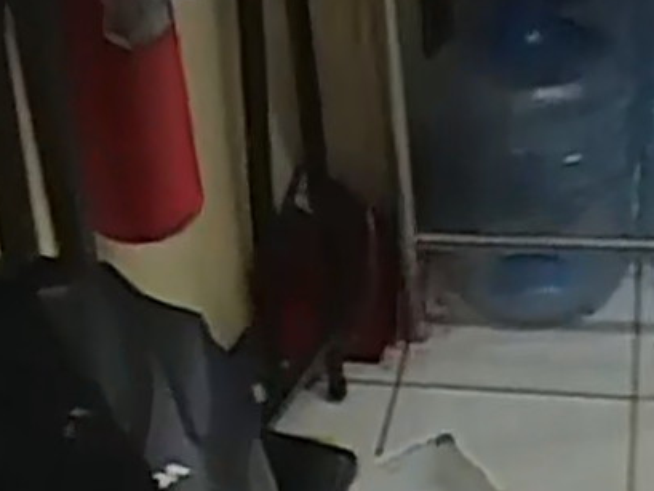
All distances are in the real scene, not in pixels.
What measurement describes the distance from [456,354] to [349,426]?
0.18 metres

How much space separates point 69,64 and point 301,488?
54.1 centimetres

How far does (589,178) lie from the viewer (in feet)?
5.63

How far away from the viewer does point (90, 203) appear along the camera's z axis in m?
1.49

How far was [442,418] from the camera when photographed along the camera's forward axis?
179.0 centimetres

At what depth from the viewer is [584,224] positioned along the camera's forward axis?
175.6 cm

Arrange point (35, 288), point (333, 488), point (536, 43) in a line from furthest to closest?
point (536, 43) → point (333, 488) → point (35, 288)

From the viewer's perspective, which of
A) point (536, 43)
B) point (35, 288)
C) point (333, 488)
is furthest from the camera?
point (536, 43)

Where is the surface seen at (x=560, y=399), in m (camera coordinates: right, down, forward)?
(0.313, 0.206, 1.743)

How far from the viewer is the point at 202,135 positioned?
5.592ft

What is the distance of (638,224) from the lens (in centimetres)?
174.7

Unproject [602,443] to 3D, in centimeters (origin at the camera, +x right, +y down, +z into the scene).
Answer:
(35.0, 25.3, 165.9)

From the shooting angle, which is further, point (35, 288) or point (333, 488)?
point (333, 488)

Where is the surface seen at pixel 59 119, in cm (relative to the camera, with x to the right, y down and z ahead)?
(-28.2, -13.4, 134.0)

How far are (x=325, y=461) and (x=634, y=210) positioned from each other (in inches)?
36.12

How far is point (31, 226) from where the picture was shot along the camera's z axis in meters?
1.16

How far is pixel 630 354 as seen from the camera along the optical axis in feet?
5.74

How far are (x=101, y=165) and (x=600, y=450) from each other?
725 mm

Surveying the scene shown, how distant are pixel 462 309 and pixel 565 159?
0.898ft

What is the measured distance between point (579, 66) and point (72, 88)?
811mm

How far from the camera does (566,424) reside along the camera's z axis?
170.0cm

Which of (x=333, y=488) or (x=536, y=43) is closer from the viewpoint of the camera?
(x=333, y=488)
